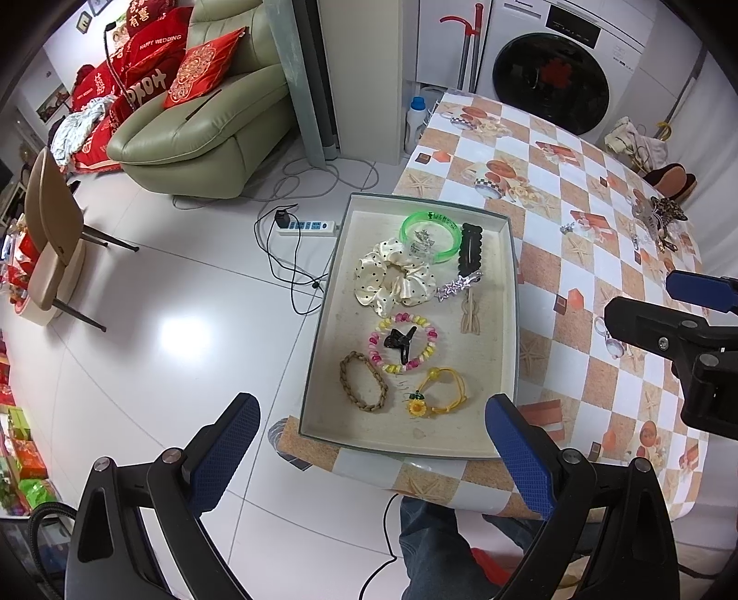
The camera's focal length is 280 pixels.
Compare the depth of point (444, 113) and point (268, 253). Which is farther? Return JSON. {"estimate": "point (268, 253)"}
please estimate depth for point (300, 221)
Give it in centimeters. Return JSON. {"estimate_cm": 104.6}
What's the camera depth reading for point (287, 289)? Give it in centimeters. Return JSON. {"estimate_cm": 95.9}
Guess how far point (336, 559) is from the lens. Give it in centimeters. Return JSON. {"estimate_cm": 66.5}
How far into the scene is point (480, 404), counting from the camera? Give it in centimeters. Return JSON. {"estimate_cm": 28.4}
